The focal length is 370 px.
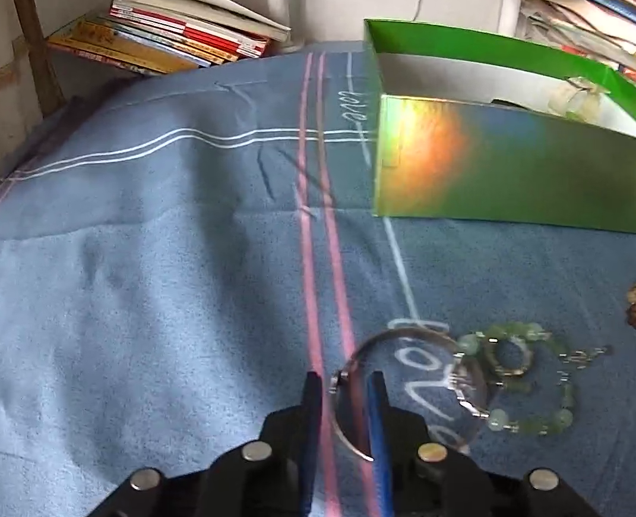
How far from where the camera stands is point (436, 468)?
66 mm

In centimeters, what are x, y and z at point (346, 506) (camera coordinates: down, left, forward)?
(8.5, -0.9, 10.5)

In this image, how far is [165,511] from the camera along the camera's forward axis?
0.058 metres

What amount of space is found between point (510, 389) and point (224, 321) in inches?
5.08

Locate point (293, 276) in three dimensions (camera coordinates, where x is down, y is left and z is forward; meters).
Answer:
(0.008, 0.012, 0.178)

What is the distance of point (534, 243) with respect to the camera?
7.26 inches

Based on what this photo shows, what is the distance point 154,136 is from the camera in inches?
11.45

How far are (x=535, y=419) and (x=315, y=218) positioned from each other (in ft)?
0.499

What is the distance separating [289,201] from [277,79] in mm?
216

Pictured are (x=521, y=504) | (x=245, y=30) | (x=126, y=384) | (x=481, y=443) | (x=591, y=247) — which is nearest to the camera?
(x=521, y=504)

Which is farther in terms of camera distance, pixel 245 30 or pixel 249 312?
pixel 245 30

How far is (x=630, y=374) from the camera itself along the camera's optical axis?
12.4 cm

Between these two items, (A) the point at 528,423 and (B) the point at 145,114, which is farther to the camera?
(B) the point at 145,114

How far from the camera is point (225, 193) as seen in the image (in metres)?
0.225

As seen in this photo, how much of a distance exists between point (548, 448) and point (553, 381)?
0.032m

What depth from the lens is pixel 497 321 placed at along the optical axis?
15.3cm

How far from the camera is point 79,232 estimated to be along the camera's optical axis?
0.715ft

